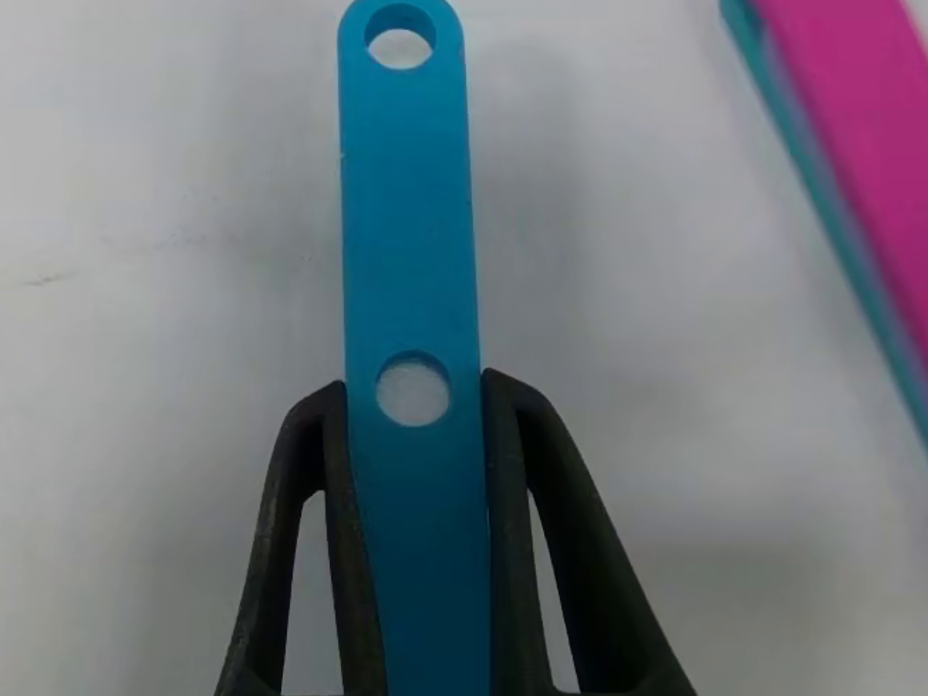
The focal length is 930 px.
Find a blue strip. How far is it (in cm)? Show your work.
Pixel: (408, 284)
Edge pixels: (348, 423), (480, 416)
Span in pixels = √((480 − 348)² + (423 − 416)²) = 132 px
True span ≈ 1.8 cm
Depth = focal length × true span / span in pixels = 930 × 1.8 / 132 = 12.7 cm
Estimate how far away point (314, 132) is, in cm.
15.5
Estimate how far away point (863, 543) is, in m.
0.14
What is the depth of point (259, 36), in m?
0.16
